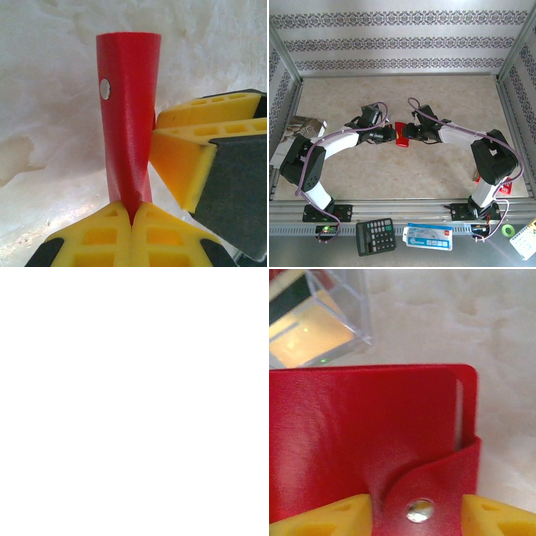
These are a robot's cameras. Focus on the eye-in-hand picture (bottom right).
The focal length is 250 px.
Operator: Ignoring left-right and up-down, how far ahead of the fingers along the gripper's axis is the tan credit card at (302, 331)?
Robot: Approx. 124 mm.
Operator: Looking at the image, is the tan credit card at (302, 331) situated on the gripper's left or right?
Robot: Left.
